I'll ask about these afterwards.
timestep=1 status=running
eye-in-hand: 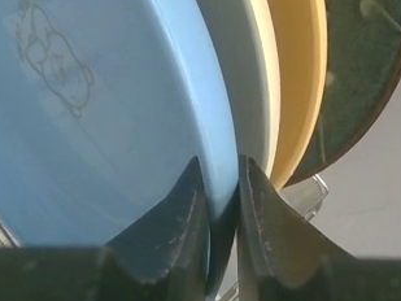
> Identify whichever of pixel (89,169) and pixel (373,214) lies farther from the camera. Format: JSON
{"answer": "pixel (373,214)"}
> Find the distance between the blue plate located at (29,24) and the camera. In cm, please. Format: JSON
{"answer_cm": 18.9}
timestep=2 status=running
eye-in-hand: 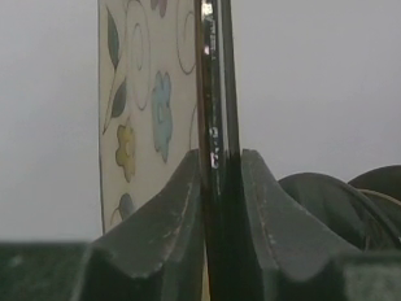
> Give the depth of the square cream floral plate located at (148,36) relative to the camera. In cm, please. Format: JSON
{"answer_cm": 19.8}
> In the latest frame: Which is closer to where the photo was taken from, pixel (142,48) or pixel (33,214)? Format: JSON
{"answer": "pixel (142,48)"}
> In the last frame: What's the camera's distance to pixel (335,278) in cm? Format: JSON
{"answer_cm": 3.6}
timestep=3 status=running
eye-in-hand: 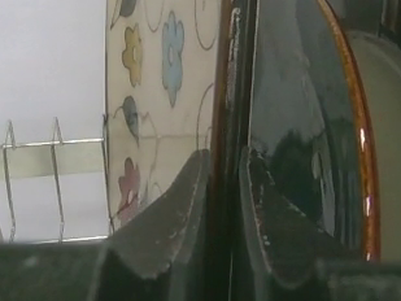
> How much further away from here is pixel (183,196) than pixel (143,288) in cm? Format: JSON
{"answer_cm": 6.4}
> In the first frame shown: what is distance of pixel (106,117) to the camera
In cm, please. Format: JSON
{"answer_cm": 18.5}
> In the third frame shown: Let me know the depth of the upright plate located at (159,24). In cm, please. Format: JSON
{"answer_cm": 19.5}
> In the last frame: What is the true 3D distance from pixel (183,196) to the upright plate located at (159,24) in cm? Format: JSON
{"answer_cm": 10.6}
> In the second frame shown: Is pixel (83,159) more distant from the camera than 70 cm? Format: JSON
{"answer": false}
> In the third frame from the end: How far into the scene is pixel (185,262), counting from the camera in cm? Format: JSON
{"answer_cm": 7.5}
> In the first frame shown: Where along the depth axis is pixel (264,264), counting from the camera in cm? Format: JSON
{"answer_cm": 7.3}
